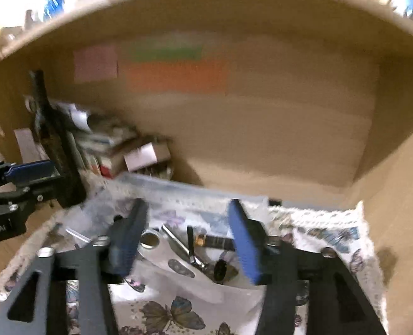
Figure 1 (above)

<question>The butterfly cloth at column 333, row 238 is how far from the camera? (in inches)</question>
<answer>11.4in</answer>
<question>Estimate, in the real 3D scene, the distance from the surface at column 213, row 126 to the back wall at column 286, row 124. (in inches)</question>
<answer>5.6in</answer>
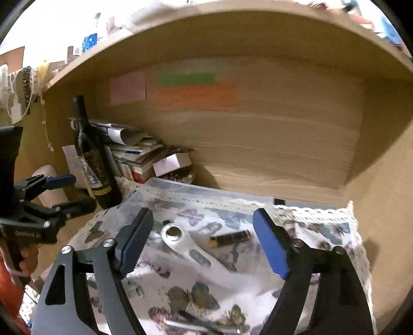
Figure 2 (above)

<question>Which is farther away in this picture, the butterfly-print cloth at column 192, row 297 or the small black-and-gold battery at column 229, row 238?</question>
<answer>the small black-and-gold battery</answer>
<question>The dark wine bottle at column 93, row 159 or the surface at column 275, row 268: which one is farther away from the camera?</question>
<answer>the dark wine bottle at column 93, row 159</answer>
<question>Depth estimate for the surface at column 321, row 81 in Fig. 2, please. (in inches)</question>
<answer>8.7in</answer>
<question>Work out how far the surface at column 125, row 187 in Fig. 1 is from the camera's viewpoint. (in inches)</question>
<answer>14.0in</answer>
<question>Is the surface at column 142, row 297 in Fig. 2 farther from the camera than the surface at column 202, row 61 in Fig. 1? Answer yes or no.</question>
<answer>no</answer>
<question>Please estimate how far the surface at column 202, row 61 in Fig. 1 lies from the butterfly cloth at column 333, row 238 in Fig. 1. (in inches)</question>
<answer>16.0in</answer>
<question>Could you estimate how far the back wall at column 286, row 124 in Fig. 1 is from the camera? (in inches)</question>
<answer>13.5in</answer>
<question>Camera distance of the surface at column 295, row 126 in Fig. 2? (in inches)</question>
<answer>11.6in</answer>
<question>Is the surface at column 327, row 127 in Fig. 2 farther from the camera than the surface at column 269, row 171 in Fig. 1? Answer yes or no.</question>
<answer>no</answer>
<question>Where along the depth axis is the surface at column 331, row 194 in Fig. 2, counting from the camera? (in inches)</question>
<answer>12.7in</answer>
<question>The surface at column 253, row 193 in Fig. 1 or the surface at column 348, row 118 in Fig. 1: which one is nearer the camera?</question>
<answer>the surface at column 348, row 118 in Fig. 1</answer>
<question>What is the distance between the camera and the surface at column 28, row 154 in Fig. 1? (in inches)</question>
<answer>12.5in</answer>
